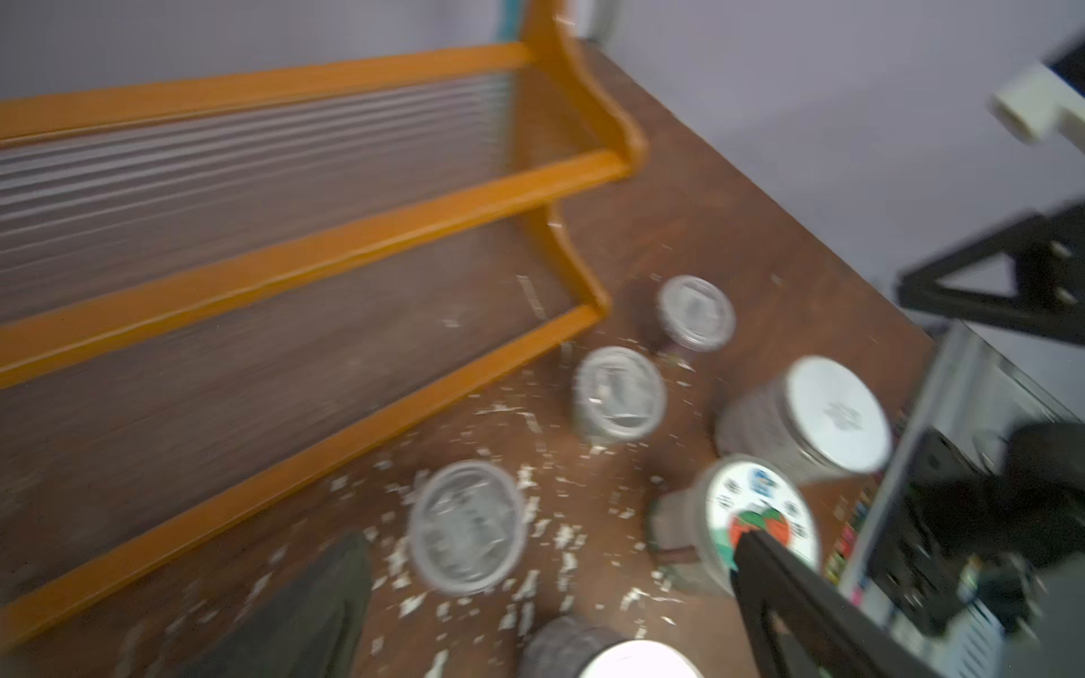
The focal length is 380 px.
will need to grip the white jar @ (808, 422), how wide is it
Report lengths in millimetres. I'd estimate 86 millimeters.
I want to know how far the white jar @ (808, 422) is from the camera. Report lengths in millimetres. It's roughly 276 millimeters from the lens.
